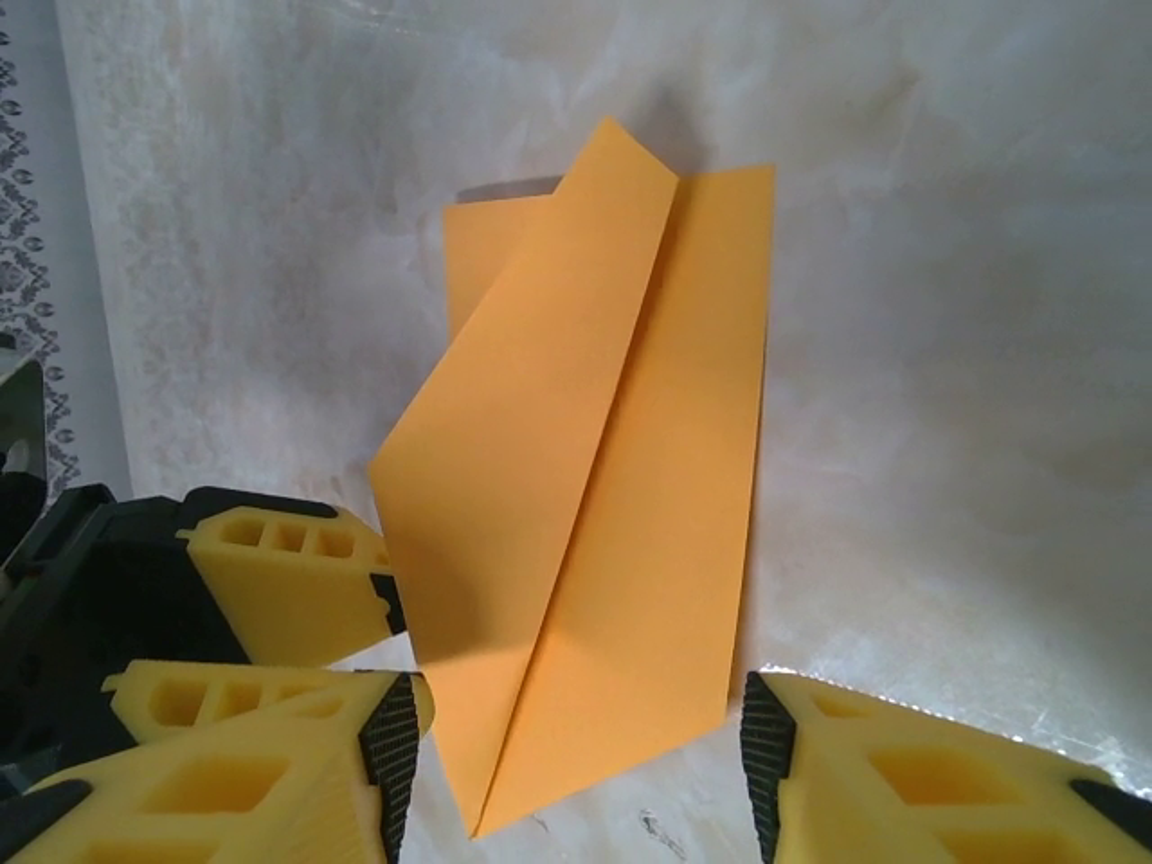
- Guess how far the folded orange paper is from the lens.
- 16.0 cm.
